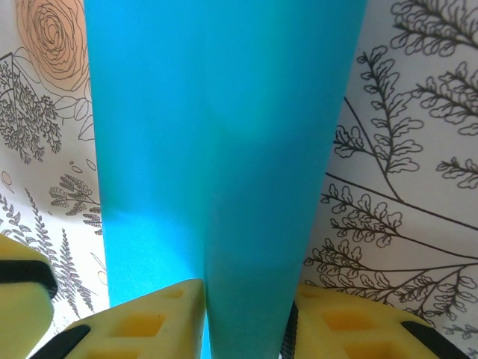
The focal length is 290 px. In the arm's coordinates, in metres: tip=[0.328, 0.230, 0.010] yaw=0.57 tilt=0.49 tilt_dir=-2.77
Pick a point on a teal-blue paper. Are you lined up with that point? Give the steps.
Teal-blue paper: pixel (218, 93)
Spot straight below the gripper: (244, 290)
Gap right in the image ≈ -0.004 m
Gap up in the image ≈ 0.061 m
Image right, in the arm's axes = (cos(yaw), sin(yaw)) = (cos(0.57), sin(0.57)) = (0.842, 0.540)
Image up, in the arm's axes = (-sin(yaw), cos(yaw)) = (-0.540, 0.842)
Move = gap right × image right + gap up × image up = -0.004 × (0.842, 0.540) + 0.061 × (-0.540, 0.842) = (-0.036, 0.049) m
Target = tip + move = (0.328, 0.230) + (-0.036, 0.049) = (0.292, 0.279) m
Length of the move = √((-0.036)² + 0.049²) = 0.061 m
Lined up (within 0.02 m)? 0.061 ≥ 0.02, so no
